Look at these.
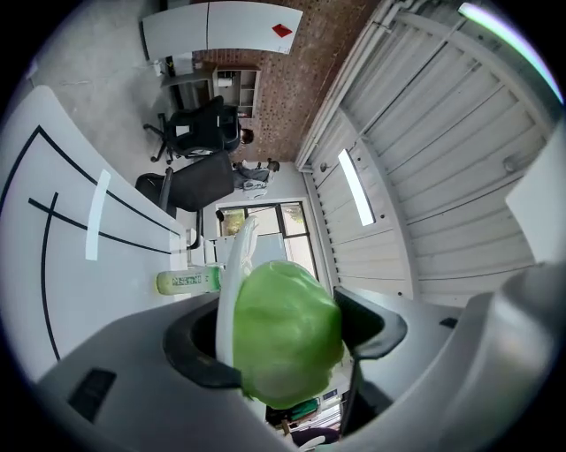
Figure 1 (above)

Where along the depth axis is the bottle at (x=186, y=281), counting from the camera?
0.260 metres.
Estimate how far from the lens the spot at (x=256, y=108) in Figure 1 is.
1.779 metres.
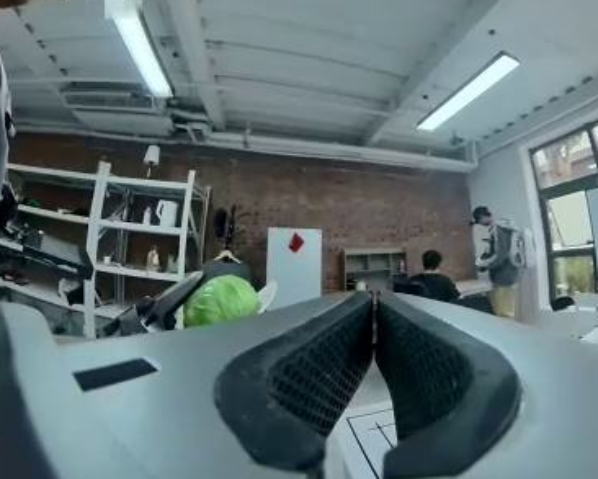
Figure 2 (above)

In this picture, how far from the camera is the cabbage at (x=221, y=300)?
0.312 metres.
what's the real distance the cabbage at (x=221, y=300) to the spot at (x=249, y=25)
1.885 metres.
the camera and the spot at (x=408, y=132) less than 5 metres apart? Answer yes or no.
Yes.
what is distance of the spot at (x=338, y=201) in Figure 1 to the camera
2.471 metres.
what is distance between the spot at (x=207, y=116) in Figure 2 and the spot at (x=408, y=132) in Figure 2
2.445 metres.
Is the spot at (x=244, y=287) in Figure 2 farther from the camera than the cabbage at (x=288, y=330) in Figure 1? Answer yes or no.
Yes.
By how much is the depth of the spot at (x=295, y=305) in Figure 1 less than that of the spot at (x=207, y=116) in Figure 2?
2.381 metres.
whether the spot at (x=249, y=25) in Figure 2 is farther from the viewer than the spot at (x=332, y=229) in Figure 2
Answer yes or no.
No.
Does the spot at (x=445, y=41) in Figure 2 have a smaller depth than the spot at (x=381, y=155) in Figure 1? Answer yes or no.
Yes.
